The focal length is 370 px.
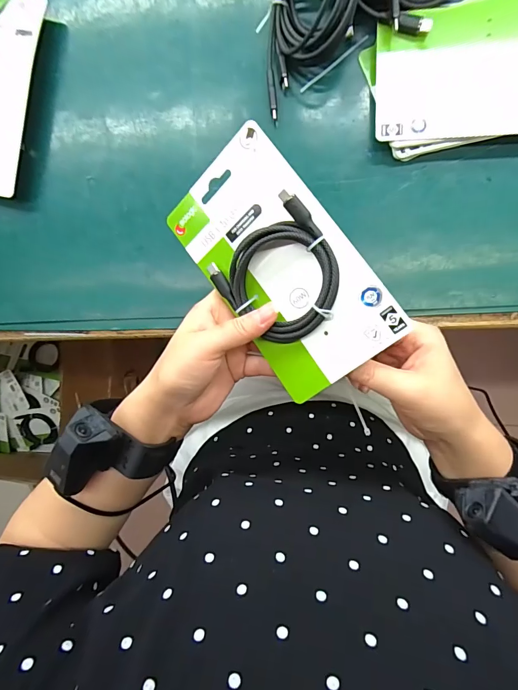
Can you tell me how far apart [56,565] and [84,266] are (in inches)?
9.85

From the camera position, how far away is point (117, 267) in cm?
34.5

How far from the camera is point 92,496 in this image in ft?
0.940

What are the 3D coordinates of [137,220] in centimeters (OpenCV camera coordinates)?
(-11.3, -11.6, 34.4)

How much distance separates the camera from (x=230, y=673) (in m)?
0.174

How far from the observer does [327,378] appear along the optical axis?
26.5 centimetres

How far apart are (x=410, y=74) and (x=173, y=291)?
263 mm

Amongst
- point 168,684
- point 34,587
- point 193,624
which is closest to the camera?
point 168,684

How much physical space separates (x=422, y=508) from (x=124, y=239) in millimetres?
339

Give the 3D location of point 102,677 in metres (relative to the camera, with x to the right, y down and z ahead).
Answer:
(-0.078, 0.166, 0.186)

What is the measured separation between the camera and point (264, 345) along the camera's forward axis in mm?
280

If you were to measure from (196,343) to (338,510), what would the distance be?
0.507 ft

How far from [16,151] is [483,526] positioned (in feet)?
1.610

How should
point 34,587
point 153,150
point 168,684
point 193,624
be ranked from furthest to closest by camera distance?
point 153,150, point 34,587, point 193,624, point 168,684

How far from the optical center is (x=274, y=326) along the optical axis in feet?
0.880

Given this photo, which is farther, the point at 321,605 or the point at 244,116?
the point at 244,116

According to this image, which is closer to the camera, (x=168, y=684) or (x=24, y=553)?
(x=168, y=684)

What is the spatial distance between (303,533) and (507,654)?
118 mm

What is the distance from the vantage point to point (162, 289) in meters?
0.337

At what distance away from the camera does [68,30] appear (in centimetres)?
34.9

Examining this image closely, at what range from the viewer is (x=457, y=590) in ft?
0.714

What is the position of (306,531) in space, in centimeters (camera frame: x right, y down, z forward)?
(3.1, 12.2, 24.3)

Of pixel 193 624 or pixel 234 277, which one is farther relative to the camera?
pixel 234 277
